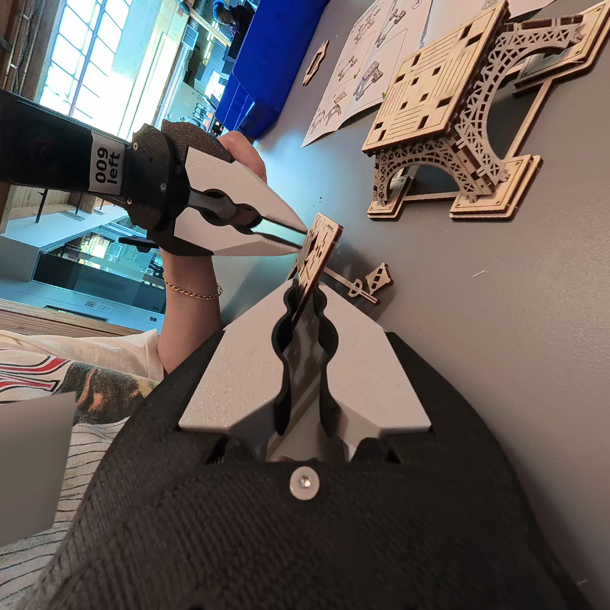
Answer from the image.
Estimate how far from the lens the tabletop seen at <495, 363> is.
9.0 cm.

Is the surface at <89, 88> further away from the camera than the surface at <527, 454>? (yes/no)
Yes.

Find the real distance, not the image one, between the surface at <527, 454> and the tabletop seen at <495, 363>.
2.8 cm.

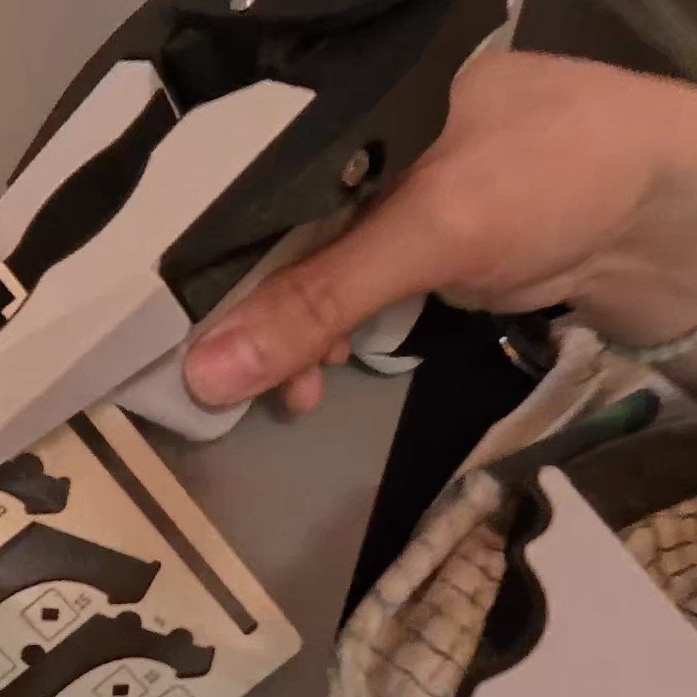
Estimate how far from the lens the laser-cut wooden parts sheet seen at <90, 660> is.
13.9 cm.

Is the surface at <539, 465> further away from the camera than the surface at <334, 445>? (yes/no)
Yes.

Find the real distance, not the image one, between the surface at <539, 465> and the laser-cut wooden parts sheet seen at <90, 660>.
20.9 cm.

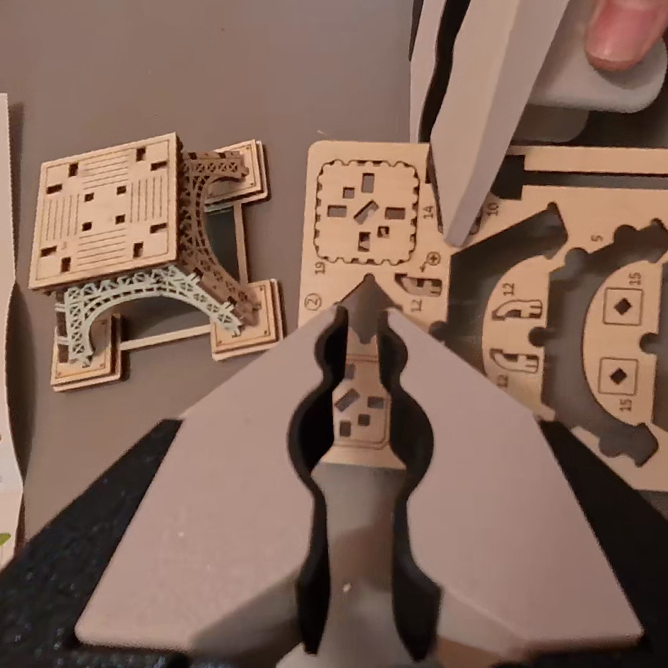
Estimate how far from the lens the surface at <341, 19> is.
23.9 cm.

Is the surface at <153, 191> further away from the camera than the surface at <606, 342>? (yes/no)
Yes.

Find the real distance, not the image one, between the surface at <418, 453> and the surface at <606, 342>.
8.2 cm.

